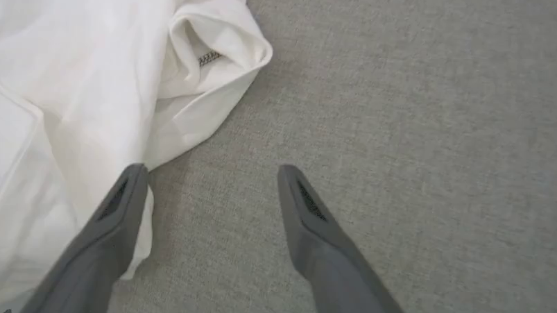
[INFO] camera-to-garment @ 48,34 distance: 0.20 metres.
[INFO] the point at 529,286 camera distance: 0.16 metres.
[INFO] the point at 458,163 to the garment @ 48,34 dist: 0.25 metres.
